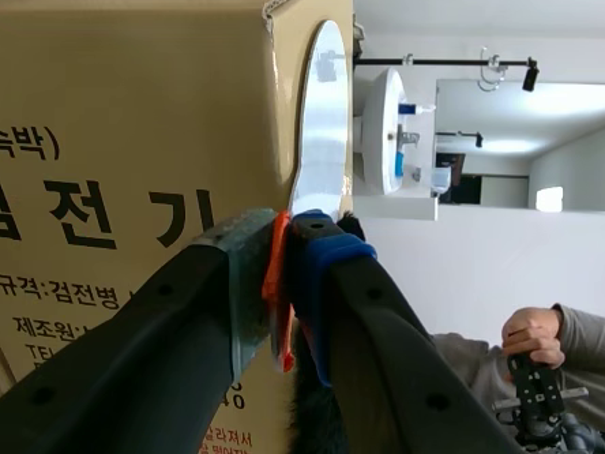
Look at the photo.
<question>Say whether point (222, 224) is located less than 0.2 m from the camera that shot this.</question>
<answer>Yes.</answer>
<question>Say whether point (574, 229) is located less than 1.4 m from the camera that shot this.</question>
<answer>No.</answer>
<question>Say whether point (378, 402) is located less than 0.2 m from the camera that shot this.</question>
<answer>Yes.</answer>
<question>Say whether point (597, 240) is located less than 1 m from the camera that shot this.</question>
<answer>No.</answer>
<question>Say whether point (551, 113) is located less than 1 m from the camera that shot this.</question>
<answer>No.</answer>
